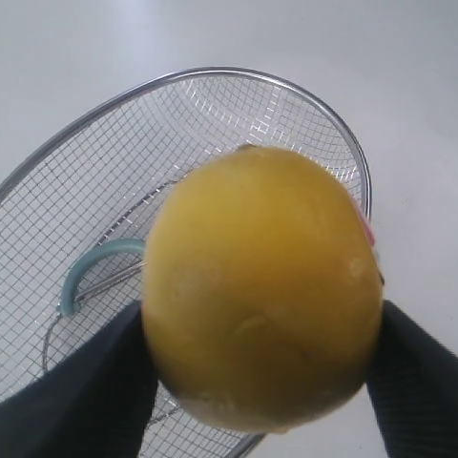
sensor-to-lemon distance:
90 mm
breadth of the lemon:
51 mm
